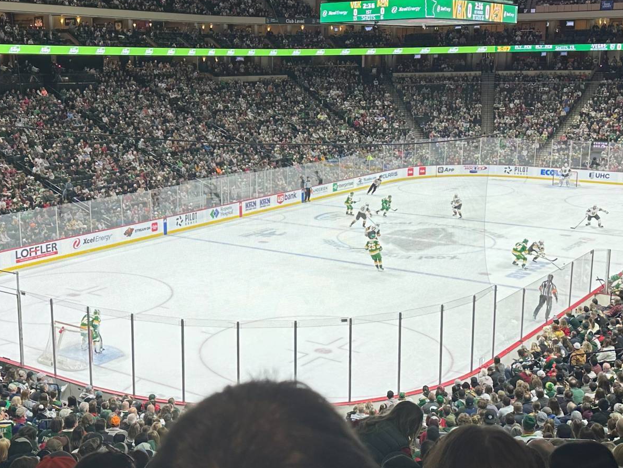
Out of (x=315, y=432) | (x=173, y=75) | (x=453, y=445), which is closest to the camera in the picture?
(x=315, y=432)

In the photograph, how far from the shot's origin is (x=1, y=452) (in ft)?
24.5

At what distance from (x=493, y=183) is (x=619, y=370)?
1213 inches

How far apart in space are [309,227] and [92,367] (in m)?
16.3

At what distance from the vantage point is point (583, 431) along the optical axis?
28.2 ft

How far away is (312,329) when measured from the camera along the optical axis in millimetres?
18426

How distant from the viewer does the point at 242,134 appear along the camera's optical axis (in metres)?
44.9

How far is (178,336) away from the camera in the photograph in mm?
18070

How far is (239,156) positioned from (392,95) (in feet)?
64.2

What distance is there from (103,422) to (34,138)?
1034 inches

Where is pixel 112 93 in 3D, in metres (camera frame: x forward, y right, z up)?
(42.06, -10.06, 7.09)

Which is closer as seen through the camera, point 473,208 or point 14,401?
point 14,401

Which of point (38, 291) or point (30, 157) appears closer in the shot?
point (38, 291)

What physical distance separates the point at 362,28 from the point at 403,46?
4.86m

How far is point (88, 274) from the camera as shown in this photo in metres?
24.0

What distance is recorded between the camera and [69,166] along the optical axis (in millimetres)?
33874

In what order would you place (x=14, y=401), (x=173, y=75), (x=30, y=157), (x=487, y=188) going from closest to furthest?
(x=14, y=401)
(x=30, y=157)
(x=487, y=188)
(x=173, y=75)

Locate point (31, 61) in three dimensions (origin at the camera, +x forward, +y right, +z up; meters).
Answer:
(43.84, -14.82, 9.14)

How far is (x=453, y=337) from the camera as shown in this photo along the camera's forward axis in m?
16.6

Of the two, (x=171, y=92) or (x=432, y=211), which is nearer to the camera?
(x=432, y=211)

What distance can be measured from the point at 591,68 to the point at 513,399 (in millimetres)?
51406

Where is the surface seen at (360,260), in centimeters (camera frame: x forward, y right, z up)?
(2637, 146, -80)

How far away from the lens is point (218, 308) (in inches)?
841
